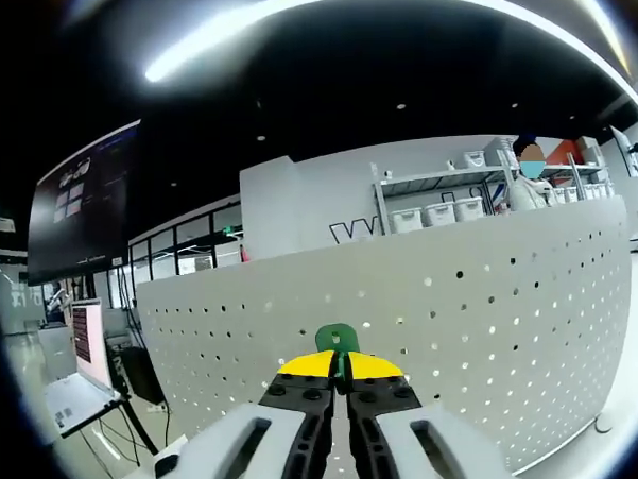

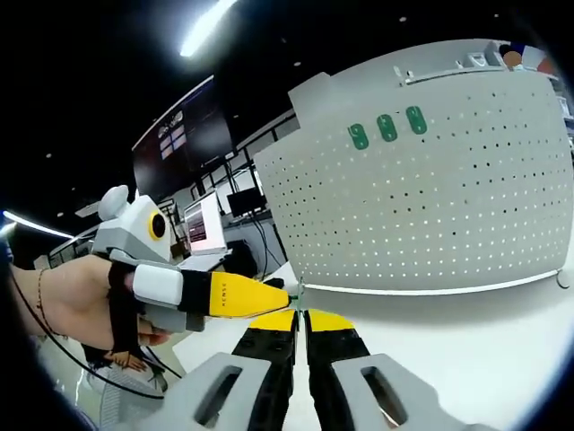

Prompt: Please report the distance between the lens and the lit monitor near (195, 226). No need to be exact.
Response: approx. 786 mm

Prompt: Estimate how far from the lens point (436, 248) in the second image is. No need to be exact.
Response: approx. 261 mm

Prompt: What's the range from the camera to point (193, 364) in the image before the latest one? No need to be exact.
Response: approx. 202 mm

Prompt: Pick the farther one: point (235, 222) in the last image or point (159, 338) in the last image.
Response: point (235, 222) in the last image

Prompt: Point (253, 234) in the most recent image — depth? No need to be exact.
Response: approx. 2504 mm

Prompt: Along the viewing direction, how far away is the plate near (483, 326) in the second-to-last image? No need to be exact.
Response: approx. 130 mm

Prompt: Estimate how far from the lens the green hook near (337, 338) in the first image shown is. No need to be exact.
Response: approx. 121 mm

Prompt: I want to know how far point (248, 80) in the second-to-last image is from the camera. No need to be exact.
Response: approx. 1617 mm

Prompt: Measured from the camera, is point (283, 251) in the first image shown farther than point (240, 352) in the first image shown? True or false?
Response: true

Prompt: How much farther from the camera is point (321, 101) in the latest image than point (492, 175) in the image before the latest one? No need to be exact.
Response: 450 mm

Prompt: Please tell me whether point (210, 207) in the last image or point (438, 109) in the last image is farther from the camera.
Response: point (210, 207) in the last image

